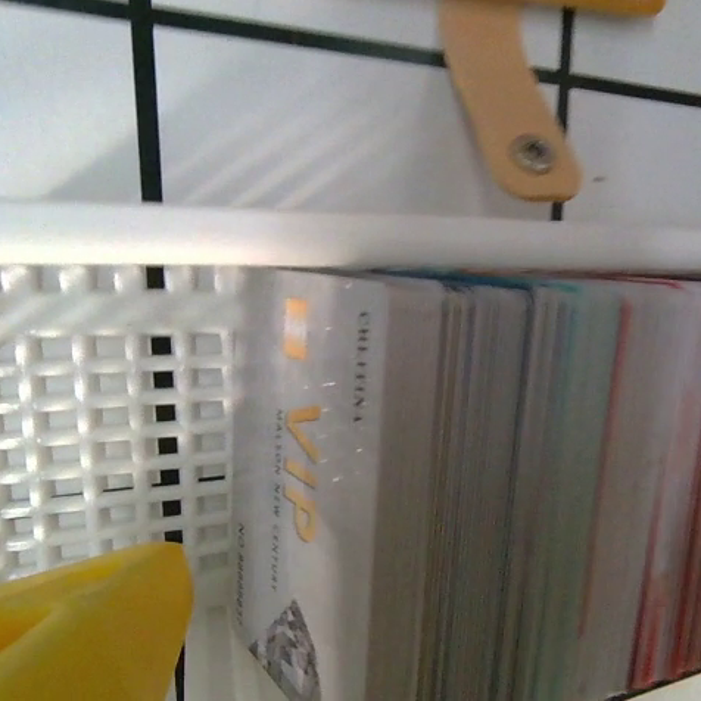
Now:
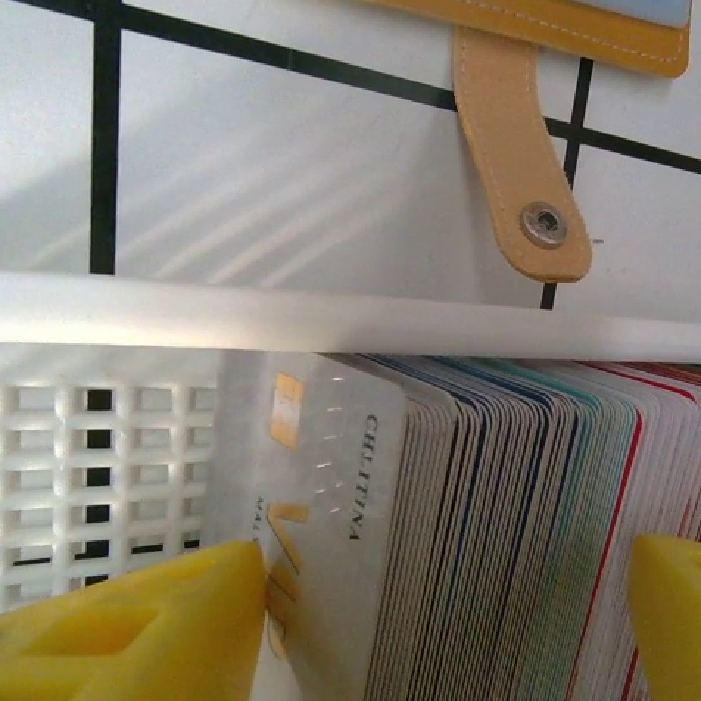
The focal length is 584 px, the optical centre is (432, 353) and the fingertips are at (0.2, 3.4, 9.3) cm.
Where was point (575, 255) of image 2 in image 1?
[564, 177]
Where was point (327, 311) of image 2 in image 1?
[332, 227]
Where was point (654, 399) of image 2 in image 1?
[640, 289]
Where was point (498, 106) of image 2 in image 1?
[484, 58]
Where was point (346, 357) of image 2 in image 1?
[348, 271]
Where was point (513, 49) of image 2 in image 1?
[495, 8]
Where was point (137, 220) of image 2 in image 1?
[179, 187]
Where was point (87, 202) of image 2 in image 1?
[137, 177]
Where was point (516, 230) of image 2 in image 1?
[506, 161]
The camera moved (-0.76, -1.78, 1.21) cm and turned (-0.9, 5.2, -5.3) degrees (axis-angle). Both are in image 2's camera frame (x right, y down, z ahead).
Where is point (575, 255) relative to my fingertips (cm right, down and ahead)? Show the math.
Match in image 1: (564, 177)
Lens distortion: small
Corrected for the turn = (564, 177) rotated by (0.9, -5.2, 5.3) degrees = (526, 180)
Parallax in y = 180 − 255 = -75 px
Pixels from centre = 180 − 353 = -173 px
Depth = (focal length × move down − pixels from centre × move ahead) / parallax = (584 × (-1.78) − (-173) × 1.21) / (-75) = (-1039.52 − (-209.33)) / (-75) = -830.19 / (-75) = 11.1 cm
Right of the camera = (x − centre x) × depth / focal length = (575 − 432) × 11.1 / 584 = 2.7 cm
Down from the camera = (y − centre y) × depth / focal length = (255 − 353) × 11.1 / 584 = -1.9 cm
From the fingertips = (right, down, depth) − fingertips = (2.7, -1.9, 11.1) − (0.2, 3.4, 9.3) = (2.5, -5.3, 1.8) cm
Between the fingers? no
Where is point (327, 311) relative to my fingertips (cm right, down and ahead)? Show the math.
Match in image 1: (332, 227)
Lens distortion: small
Corrected for the turn = (332, 227) rotated by (0.9, -5.2, 5.3) degrees = (289, 203)
Parallax in y = 203 − 311 = -108 px
Pixels from centre = 203 − 353 = -150 px
Depth = (focal length × move down − pixels from centre × move ahead) / parallax = (584 × (-1.78) − (-150) × 1.21) / (-108) = (-1039.52 − (-181.5)) / (-108) = -858.02 / (-108) = 7.9 cm
Right of the camera = (x − centre x) × depth / focal length = (327 − 432) × 7.9 / 584 = -1.4 cm
Down from the camera = (y − centre y) × depth / focal length = (311 − 353) × 7.9 / 584 = -0.6 cm
From the fingertips = (right, down, depth) − fingertips = (-1.4, -0.6, 7.9) − (0.2, 3.4, 9.3) = (-1.6, -4.0, -1.4) cm
Between the fingers? no
